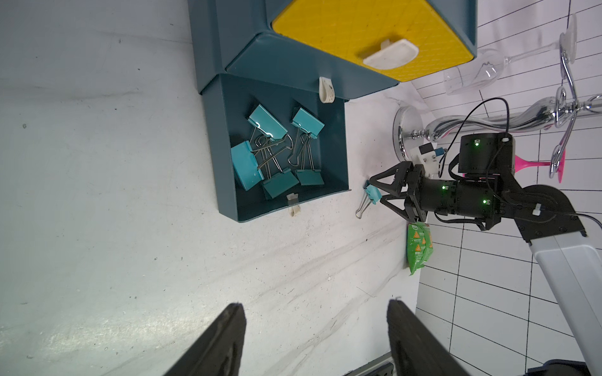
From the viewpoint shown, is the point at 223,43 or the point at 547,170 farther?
the point at 547,170

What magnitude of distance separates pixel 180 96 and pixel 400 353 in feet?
0.911

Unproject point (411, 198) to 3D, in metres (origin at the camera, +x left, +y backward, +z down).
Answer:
(-0.183, -0.346, 0.016)

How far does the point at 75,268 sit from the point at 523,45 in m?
0.817

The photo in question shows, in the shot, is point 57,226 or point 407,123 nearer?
point 57,226

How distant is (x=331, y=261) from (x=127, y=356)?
11.88 inches

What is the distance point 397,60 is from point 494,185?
0.232 m

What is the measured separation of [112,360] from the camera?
8.32 inches

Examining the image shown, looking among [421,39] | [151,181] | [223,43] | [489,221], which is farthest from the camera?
[489,221]

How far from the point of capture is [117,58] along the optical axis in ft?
0.676

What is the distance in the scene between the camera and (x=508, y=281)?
594 millimetres

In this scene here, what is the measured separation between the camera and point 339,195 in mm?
420

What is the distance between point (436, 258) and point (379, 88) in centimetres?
71.0

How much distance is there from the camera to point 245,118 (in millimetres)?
287

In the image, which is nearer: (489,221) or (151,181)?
(151,181)

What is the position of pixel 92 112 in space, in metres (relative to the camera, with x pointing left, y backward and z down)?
(0.184, -0.197, -0.062)

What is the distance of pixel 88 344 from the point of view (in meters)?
0.201

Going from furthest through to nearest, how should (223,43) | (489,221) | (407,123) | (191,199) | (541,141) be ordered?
(541,141)
(407,123)
(489,221)
(191,199)
(223,43)

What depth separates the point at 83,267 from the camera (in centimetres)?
19.7

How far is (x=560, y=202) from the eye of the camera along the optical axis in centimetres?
23.5

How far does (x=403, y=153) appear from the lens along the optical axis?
563mm

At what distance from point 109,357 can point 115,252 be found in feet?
0.306

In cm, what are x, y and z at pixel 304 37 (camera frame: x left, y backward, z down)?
(-0.3, -14.3, -9.4)
